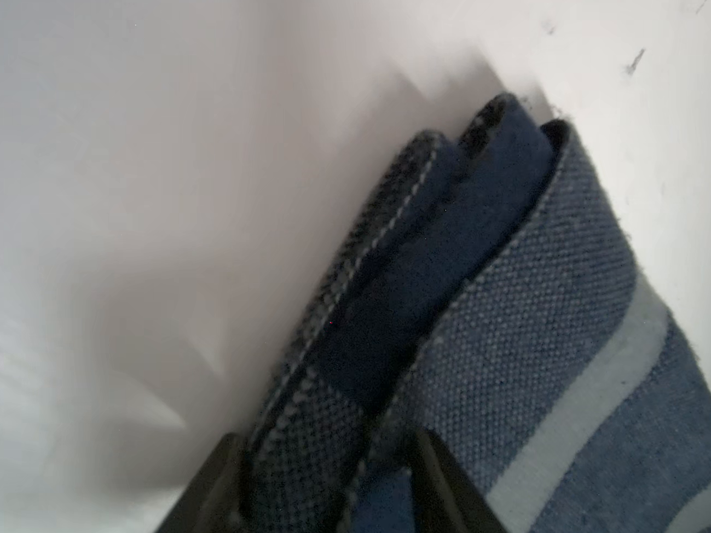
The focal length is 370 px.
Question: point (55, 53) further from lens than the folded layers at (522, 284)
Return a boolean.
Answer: false

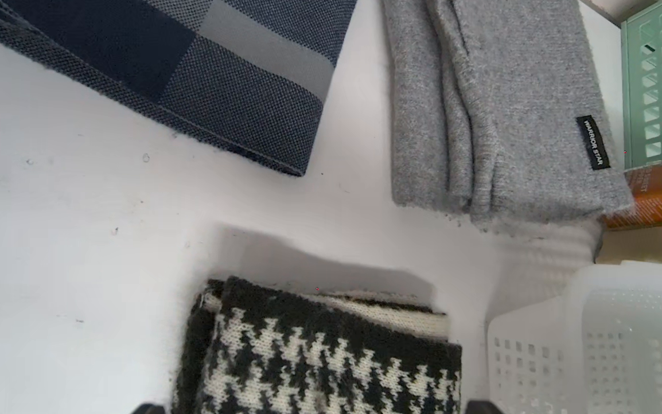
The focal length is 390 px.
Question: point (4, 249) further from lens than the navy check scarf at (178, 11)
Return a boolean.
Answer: false

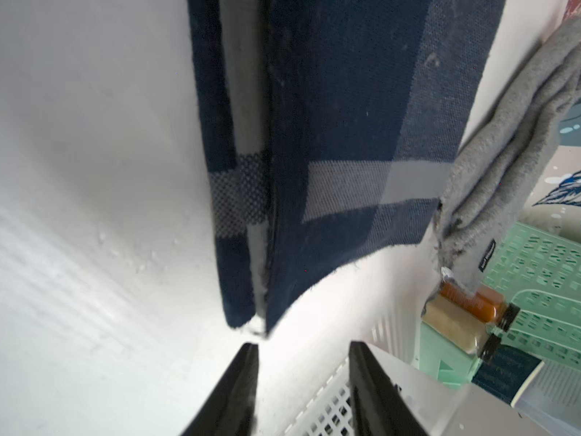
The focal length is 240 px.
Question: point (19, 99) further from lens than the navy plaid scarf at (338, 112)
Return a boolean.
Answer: false

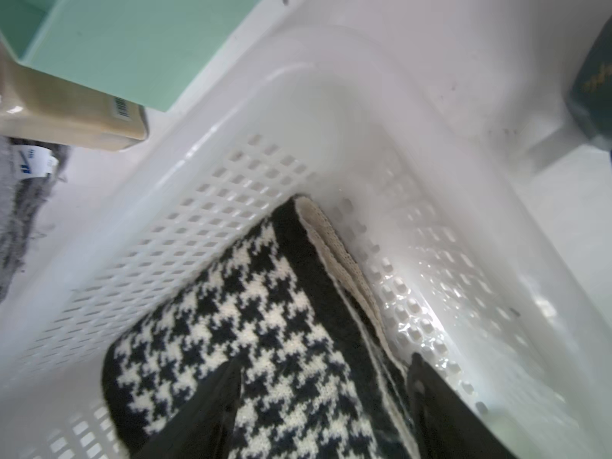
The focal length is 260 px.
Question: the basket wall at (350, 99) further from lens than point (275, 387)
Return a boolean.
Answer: false

